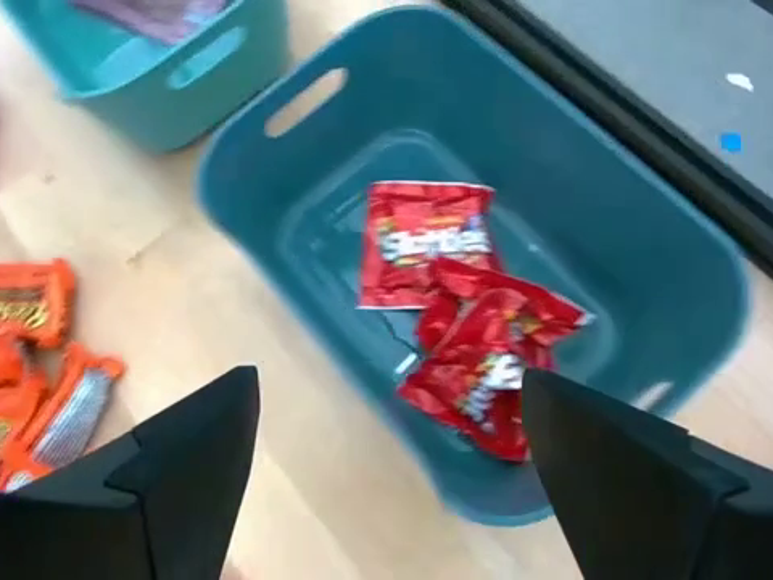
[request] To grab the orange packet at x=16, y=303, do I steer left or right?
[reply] left
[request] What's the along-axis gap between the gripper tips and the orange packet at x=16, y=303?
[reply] ~6.9 inches
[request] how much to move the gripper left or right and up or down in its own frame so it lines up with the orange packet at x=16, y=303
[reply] left 7.7 inches, down 2.1 inches
